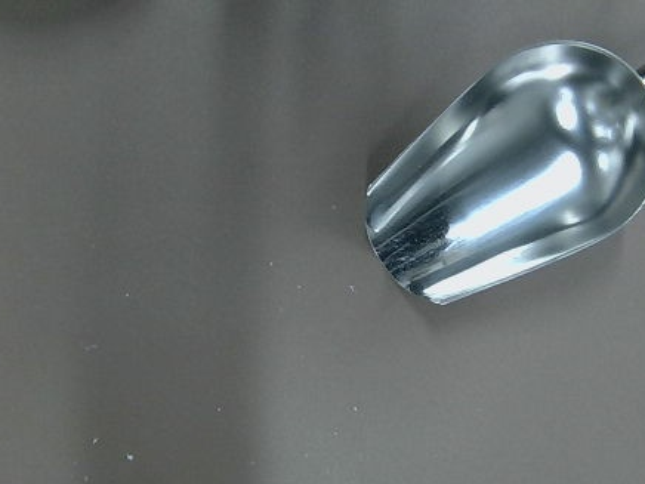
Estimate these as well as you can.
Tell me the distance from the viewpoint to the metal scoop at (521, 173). 0.327 meters
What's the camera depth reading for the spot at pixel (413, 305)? 0.350 meters
